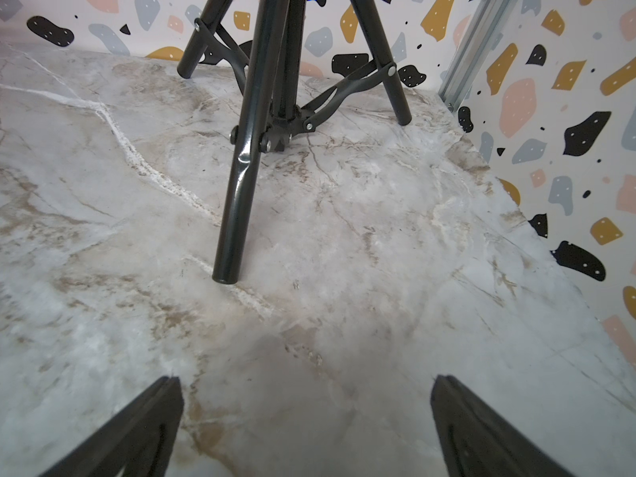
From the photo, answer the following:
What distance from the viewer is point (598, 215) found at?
0.261 meters

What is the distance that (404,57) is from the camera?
1.341ft

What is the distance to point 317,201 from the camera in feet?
0.752

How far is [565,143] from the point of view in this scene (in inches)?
11.35

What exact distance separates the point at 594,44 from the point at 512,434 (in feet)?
1.210

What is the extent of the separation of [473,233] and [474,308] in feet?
0.236

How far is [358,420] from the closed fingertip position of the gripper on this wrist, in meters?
0.064

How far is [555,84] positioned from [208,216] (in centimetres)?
38.3

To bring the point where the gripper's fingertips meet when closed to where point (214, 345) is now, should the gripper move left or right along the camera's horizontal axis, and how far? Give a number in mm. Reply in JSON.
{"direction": "left", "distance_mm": 56}

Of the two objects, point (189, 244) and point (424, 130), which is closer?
point (189, 244)

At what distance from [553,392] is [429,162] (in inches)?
8.15

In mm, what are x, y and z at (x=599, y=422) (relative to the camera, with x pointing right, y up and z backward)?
(165, -101, -163)

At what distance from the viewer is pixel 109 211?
7.40 inches

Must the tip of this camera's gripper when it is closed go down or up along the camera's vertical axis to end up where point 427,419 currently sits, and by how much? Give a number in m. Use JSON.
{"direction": "down", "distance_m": 0.042}

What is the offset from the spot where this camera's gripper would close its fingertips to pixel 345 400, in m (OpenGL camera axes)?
(0.017, -0.031, -0.050)

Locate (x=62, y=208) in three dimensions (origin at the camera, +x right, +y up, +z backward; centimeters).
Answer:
(-18.1, 2.0, -18.3)

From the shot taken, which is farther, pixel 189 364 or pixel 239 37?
pixel 239 37

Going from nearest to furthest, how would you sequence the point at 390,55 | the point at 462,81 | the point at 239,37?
the point at 390,55 < the point at 239,37 < the point at 462,81

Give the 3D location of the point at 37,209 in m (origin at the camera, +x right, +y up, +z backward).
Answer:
(-0.196, 0.019, -0.179)

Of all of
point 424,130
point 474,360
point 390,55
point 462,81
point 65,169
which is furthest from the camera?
point 462,81

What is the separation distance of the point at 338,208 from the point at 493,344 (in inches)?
5.58

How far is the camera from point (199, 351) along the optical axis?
0.146m

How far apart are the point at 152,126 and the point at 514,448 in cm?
31.4

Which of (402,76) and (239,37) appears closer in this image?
(239,37)

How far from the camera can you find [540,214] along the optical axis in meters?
0.312

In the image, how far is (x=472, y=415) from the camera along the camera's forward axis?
0.077 m

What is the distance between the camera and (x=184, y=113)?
27.1 centimetres
